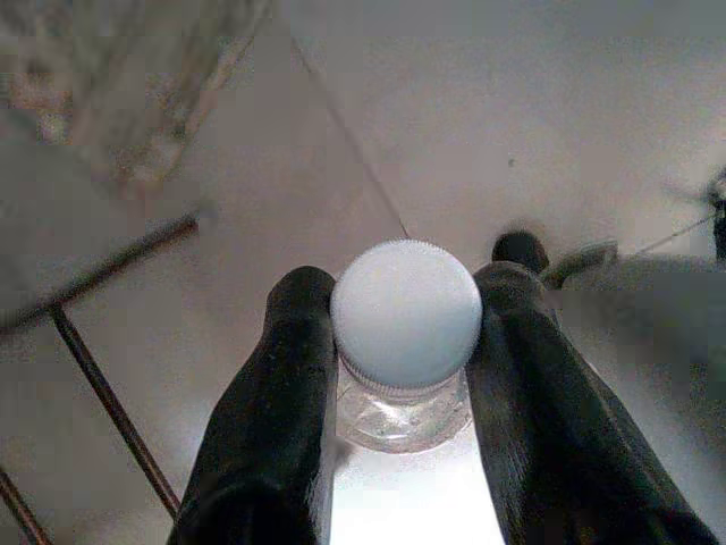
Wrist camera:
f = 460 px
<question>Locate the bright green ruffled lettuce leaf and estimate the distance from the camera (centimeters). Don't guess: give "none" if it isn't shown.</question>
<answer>none</answer>
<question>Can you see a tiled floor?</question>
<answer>yes</answer>
